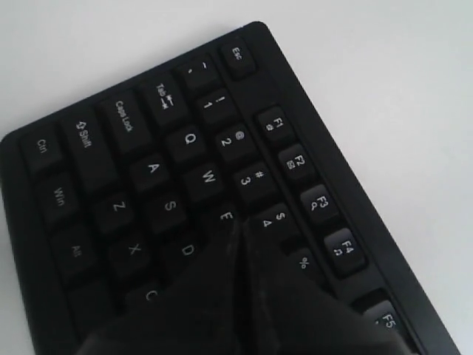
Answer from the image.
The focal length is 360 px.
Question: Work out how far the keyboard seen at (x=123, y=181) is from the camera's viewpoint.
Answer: Its depth is about 6.0 inches.

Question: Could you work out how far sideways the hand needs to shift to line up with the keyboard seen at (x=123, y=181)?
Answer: It's 1.9 inches to the left.

